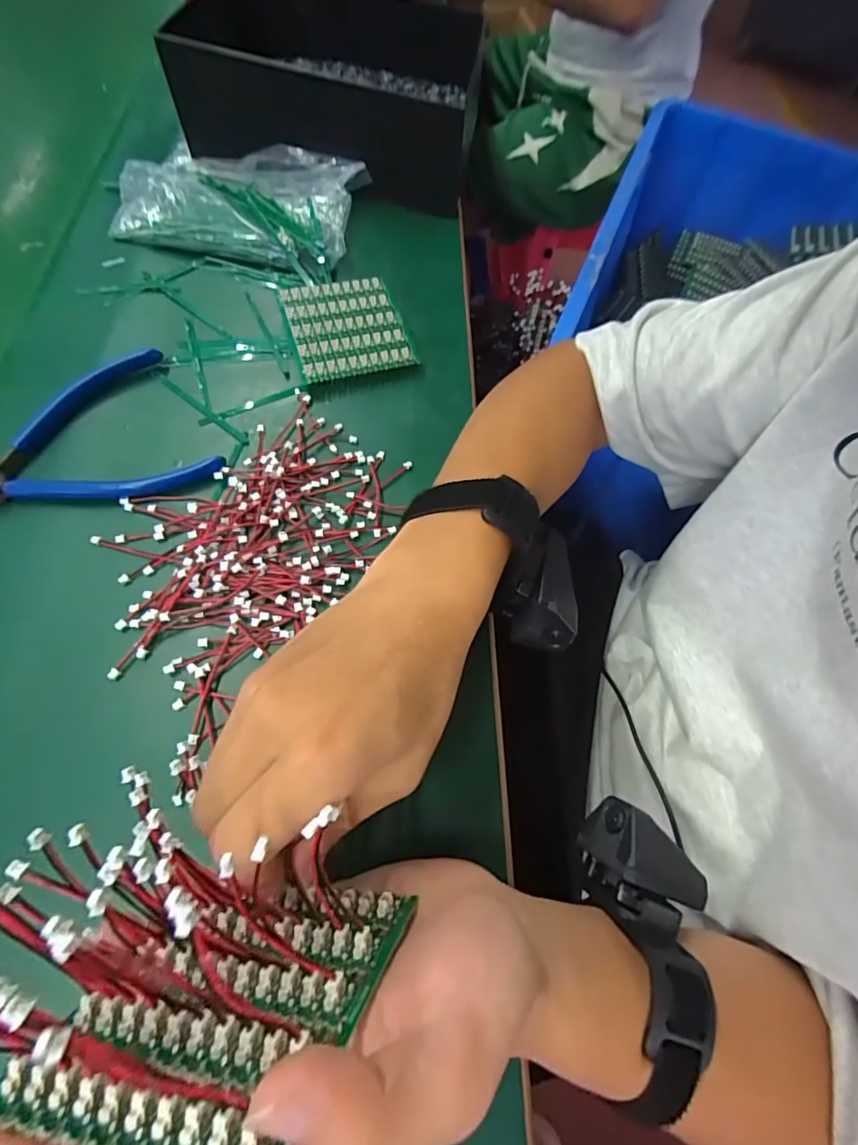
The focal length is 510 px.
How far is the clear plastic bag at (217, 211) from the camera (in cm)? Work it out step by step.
Endpoints: (118, 177), (347, 221)
True span: about 18.7 cm
Span in the image = sqrt((347 - 118)^2 + (221 - 177)^2) = 233 px
Depth = focal length * true span / span in the image = 510 * 18.7 / 233 = 40.9 cm
